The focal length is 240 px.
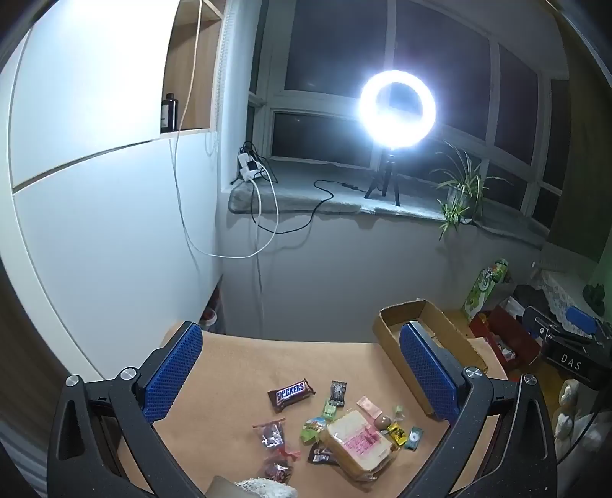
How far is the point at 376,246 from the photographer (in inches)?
31.34

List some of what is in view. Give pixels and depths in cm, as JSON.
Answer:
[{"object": "table", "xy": [230, 368], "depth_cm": 39.6}, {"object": "snacks", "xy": [329, 425], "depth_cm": 27.9}]

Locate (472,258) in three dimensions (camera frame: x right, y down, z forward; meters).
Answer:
(0.724, 0.017, 0.811)

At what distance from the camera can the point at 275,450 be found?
0.27 m

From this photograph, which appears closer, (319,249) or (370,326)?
(319,249)

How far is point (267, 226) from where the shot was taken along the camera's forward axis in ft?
2.51

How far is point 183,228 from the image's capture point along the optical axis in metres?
0.51

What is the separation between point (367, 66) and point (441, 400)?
1616 mm

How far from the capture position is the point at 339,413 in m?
0.34

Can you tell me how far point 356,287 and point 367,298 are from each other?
0.07 metres

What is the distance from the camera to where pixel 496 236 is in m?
0.75

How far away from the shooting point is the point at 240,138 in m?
0.83

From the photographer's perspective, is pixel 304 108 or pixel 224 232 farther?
pixel 304 108

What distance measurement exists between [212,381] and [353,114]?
4.842 ft

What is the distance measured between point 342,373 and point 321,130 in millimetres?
1337

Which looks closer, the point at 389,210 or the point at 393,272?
the point at 389,210

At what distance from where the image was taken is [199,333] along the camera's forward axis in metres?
0.10

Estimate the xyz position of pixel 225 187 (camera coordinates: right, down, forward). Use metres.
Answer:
(-0.258, -0.228, 0.745)
